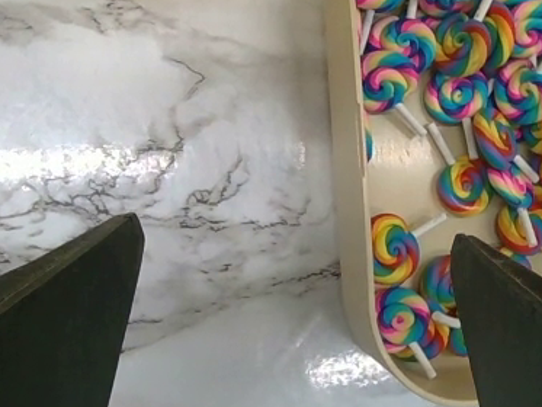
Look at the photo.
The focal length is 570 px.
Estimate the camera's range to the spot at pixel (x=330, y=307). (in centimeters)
23.2 cm
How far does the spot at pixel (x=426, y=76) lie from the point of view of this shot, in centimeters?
23.4 cm
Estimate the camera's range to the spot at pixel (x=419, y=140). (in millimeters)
235 mm
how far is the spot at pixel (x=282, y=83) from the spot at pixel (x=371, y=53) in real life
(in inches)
1.5 in
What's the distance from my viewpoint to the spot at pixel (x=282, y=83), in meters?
0.232 m
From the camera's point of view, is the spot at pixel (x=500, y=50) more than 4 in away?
Yes
